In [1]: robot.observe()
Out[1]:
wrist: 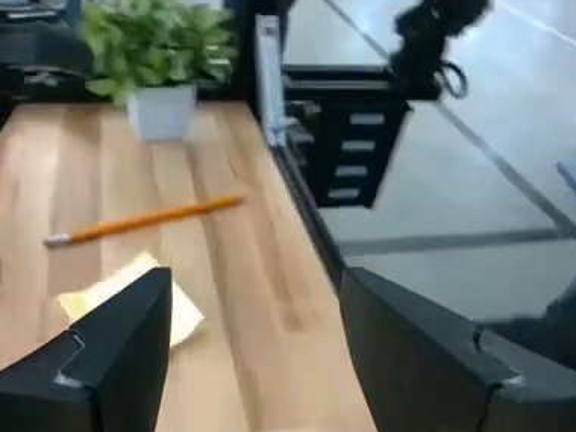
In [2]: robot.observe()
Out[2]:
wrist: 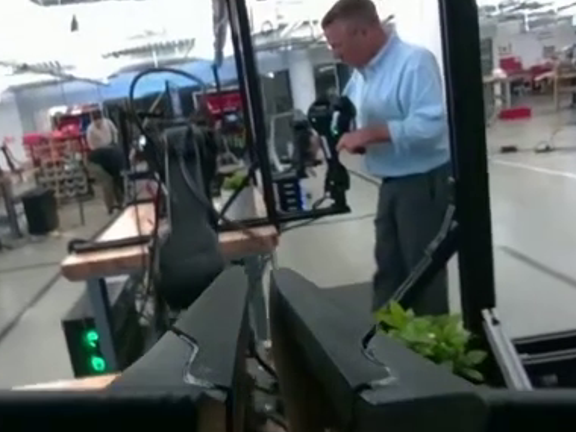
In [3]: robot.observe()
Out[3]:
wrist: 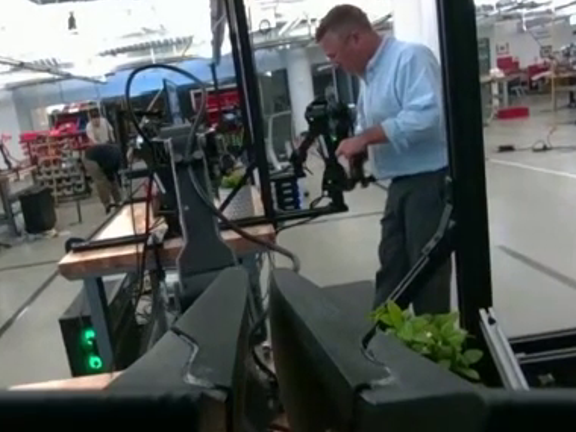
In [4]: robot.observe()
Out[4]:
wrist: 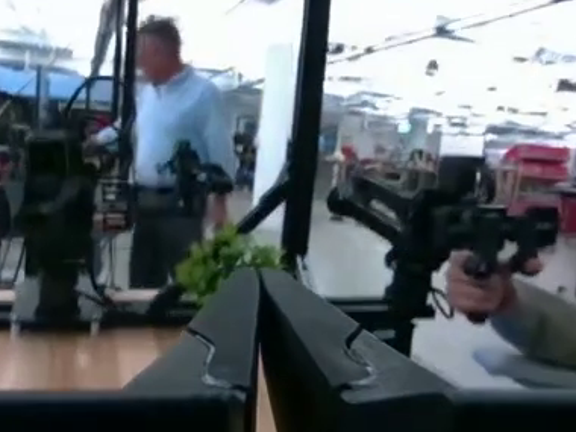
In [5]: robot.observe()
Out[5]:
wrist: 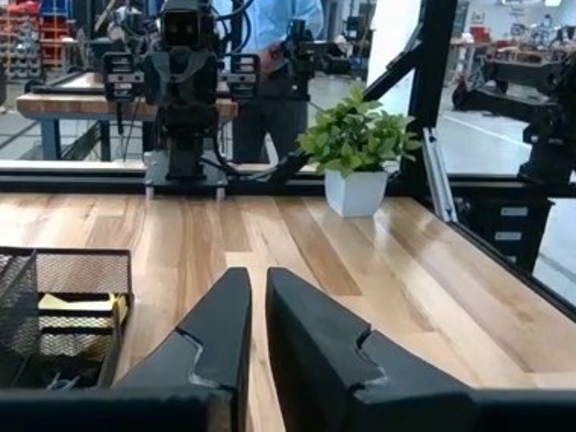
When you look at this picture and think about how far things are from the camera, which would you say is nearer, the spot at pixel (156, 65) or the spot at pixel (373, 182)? The spot at pixel (156, 65)
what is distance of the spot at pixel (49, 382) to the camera Approx. 33.3cm
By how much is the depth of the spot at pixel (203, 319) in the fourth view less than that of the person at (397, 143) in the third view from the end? 160.4cm
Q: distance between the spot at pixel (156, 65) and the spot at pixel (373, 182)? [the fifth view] Approx. 32.6cm
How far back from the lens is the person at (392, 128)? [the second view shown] Approx. 171.7cm
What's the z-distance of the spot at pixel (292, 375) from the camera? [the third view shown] Approx. 8.8cm
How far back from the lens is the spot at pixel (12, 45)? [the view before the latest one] Approx. 427.6cm
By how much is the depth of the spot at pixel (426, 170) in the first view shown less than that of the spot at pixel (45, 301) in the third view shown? 127.5cm
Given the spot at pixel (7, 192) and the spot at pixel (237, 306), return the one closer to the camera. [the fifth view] The spot at pixel (237, 306)
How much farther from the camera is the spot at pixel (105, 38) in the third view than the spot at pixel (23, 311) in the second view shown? 136.1cm
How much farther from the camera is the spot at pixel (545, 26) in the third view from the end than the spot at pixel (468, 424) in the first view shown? 521.1cm
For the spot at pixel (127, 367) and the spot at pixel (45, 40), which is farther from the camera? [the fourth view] The spot at pixel (45, 40)
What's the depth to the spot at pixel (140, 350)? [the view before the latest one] Approx. 64.1cm
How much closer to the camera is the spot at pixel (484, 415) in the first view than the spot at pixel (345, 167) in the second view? 180.4cm
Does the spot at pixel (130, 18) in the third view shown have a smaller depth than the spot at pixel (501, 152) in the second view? Yes
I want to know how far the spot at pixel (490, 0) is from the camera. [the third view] Approx. 499.1cm
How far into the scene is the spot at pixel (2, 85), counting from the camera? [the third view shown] Approx. 475.1cm
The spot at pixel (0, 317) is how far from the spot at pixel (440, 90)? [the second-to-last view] Approx. 494.9cm
